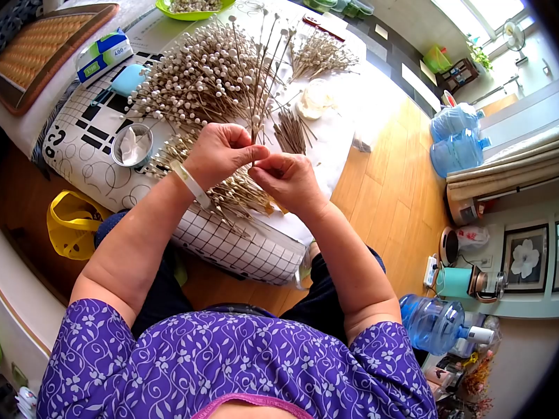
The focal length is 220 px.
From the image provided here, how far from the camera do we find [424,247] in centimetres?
107.3

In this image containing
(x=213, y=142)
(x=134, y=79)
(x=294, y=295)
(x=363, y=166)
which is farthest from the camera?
(x=363, y=166)

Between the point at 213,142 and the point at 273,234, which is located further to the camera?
the point at 273,234

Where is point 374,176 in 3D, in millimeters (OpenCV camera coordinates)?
(480, -164, 994)

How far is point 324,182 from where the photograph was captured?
43.9 cm

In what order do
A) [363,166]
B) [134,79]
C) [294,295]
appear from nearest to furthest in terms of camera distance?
[134,79] < [294,295] < [363,166]

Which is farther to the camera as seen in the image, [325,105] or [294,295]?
[294,295]

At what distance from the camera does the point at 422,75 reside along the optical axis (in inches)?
60.14

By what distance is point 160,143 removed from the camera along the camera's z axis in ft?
1.10

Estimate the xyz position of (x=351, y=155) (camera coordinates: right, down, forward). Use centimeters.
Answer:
(34.4, -25.1, 95.2)

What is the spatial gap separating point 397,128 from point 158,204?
4.475 ft

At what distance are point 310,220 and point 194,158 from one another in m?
0.17

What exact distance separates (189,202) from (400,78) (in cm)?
184.4

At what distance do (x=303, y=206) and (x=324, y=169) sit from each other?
0.623ft

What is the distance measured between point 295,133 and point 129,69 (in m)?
0.41

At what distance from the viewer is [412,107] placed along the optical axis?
123.0 centimetres

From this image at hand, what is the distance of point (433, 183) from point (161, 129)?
5.063 feet

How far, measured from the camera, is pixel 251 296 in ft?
2.47

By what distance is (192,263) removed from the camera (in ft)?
2.24

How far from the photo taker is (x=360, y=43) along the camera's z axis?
59.6 centimetres

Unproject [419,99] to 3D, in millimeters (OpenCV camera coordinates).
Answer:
(1221, -921, 1362)

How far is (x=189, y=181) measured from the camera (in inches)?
9.13
